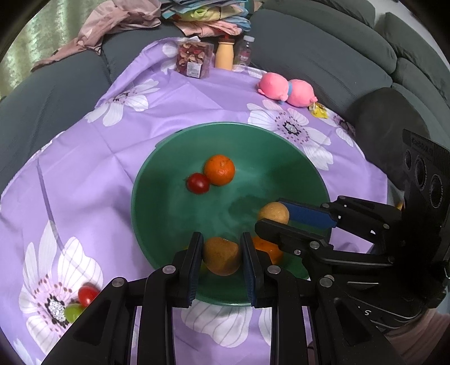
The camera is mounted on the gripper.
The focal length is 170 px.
the dark red cherry tomato at (197, 183) measured width: 3.1 centimetres
more distant: the brown fruit at (221, 252) or the green bowl at (272, 170): The green bowl
the dark red cherry tomato at (197, 183) distance from viewpoint: 22.6 centimetres
